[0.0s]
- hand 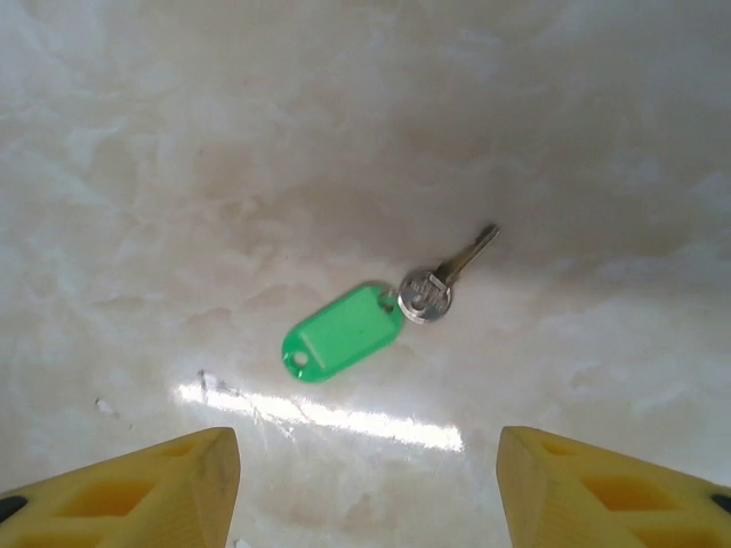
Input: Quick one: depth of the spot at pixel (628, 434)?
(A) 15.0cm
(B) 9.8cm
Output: A
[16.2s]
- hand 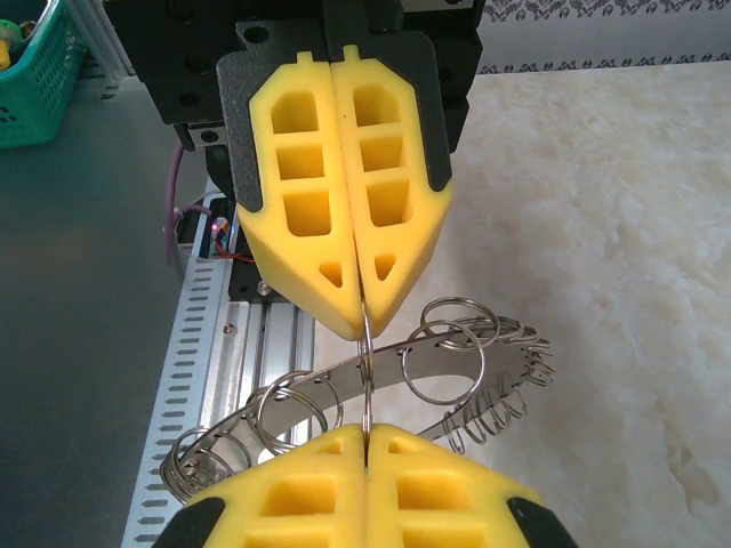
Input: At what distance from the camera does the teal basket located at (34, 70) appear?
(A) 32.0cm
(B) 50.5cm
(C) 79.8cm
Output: B
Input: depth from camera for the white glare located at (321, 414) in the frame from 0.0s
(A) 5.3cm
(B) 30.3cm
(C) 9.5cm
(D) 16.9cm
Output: D
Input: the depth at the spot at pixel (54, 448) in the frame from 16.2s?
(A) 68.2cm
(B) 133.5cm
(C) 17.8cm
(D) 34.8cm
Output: D
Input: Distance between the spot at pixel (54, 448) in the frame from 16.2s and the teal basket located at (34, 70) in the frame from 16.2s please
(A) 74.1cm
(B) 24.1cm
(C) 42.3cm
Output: C
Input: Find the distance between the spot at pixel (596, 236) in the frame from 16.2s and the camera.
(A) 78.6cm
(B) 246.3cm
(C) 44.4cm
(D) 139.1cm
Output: C
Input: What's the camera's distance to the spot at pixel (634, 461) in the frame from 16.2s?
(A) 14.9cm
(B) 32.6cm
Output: B
